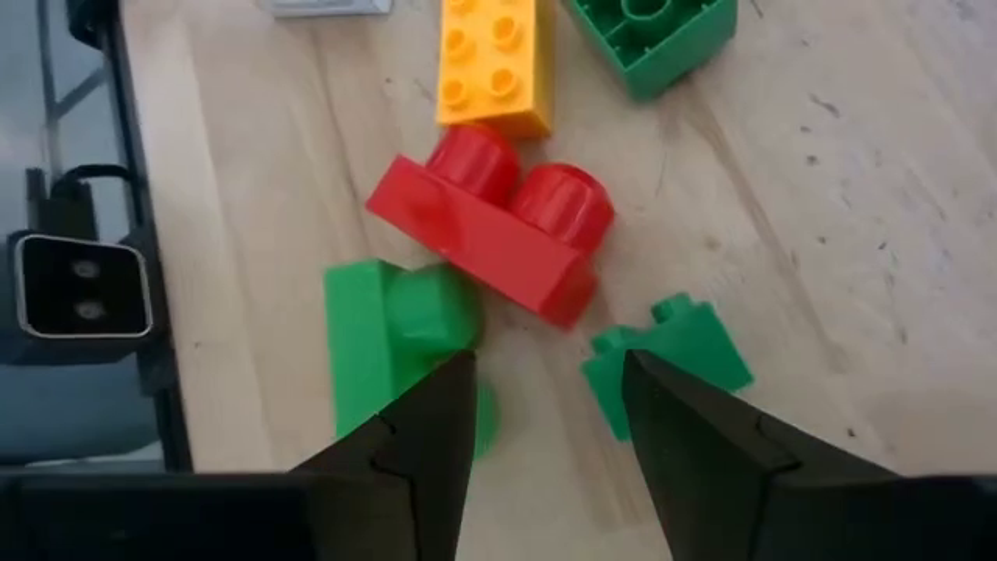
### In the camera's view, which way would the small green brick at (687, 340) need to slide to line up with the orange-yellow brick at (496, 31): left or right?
Left.

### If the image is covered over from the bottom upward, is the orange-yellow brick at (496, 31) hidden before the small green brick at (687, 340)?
No.

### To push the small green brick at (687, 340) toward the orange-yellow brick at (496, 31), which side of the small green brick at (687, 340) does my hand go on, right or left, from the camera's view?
Right.

